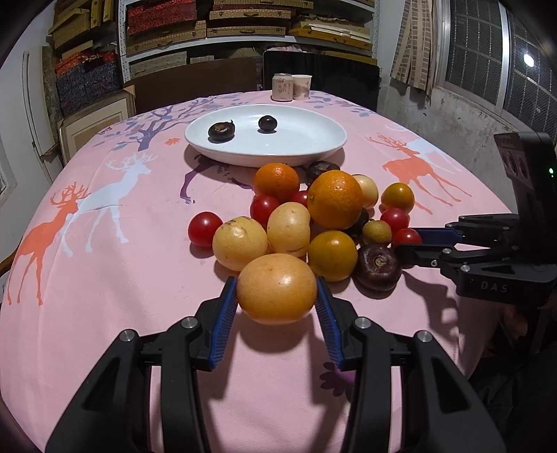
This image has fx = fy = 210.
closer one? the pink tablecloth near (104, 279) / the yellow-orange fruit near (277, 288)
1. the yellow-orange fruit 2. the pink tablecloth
1
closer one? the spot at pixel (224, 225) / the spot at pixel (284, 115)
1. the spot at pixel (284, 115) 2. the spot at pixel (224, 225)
2
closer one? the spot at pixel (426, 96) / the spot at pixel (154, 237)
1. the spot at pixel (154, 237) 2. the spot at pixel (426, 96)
1
